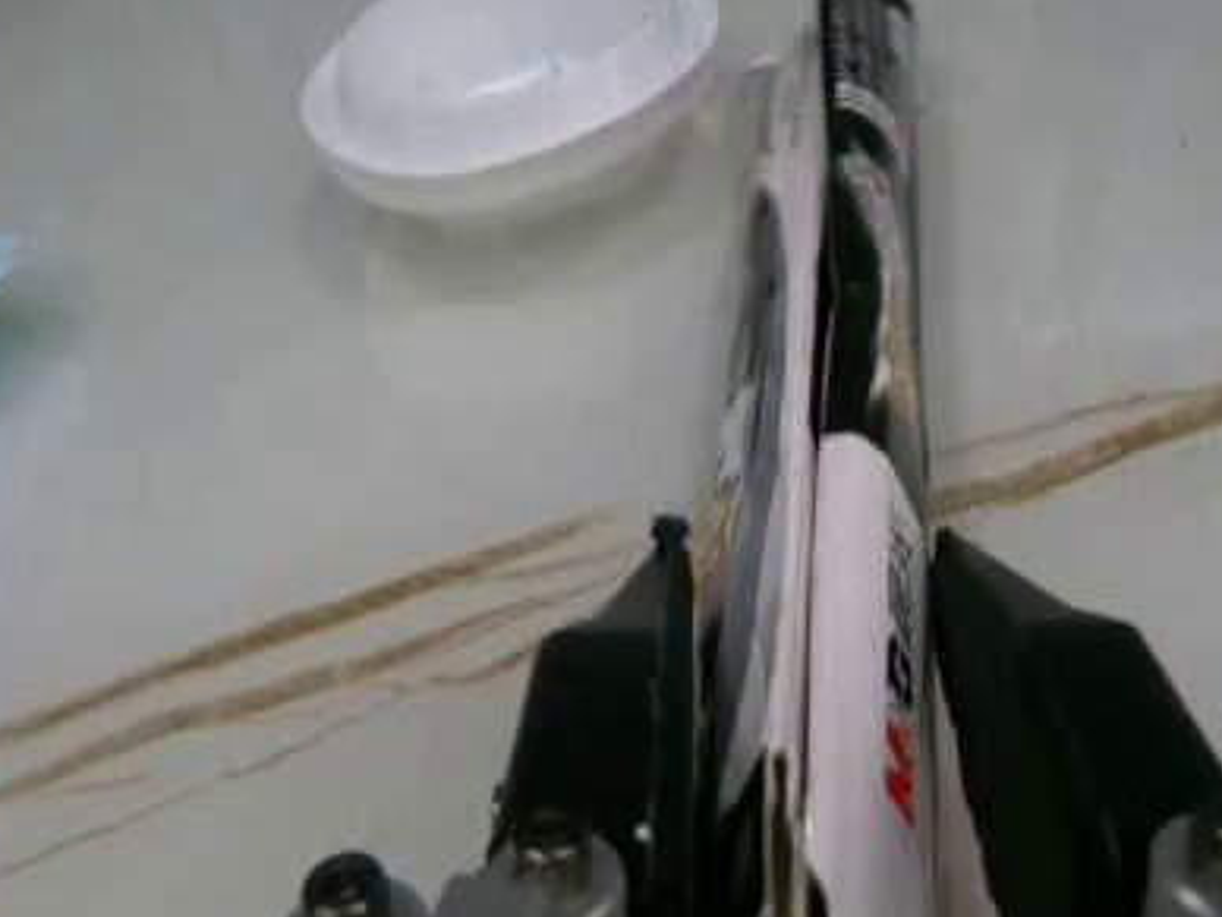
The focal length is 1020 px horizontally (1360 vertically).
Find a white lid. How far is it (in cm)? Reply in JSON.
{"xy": [514, 67], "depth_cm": 23.1}
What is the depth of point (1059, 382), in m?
0.157
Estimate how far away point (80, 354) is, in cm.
20.1
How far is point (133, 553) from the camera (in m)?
0.164
